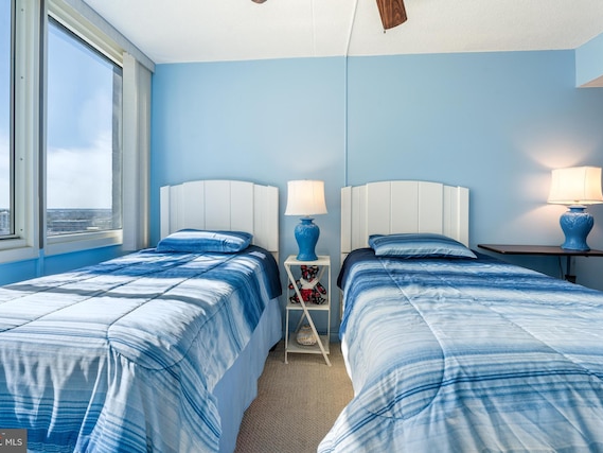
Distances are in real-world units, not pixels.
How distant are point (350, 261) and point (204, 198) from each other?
1.37 m

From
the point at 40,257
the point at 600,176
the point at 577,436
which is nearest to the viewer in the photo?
the point at 577,436

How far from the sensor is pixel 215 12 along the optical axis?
2192 mm

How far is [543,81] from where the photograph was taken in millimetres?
2751

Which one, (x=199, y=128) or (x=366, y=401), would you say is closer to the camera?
(x=366, y=401)

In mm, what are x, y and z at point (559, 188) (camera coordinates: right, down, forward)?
(1928, -287, 2555)

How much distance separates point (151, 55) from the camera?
2803 mm

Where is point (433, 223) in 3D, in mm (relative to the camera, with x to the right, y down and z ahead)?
(1078, -26, 2752)

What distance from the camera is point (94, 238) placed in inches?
99.3

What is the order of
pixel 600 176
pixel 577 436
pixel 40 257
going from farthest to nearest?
pixel 600 176
pixel 40 257
pixel 577 436

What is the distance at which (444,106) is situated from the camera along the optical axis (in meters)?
2.79

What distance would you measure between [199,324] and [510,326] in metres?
0.99

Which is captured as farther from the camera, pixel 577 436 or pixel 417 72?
pixel 417 72

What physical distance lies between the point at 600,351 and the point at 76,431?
1.37 meters

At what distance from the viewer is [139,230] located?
9.15ft

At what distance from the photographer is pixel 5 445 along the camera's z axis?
34.3 inches

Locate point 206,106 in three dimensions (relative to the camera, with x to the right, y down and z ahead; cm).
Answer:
(-84, -105, 290)

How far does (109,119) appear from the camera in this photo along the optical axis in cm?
272

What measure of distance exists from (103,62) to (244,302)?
92.8 inches

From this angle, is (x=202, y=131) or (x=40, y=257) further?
(x=202, y=131)

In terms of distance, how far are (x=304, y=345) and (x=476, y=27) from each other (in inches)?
103

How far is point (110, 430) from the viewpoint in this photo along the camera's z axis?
0.80 meters

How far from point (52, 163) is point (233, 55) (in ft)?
5.30
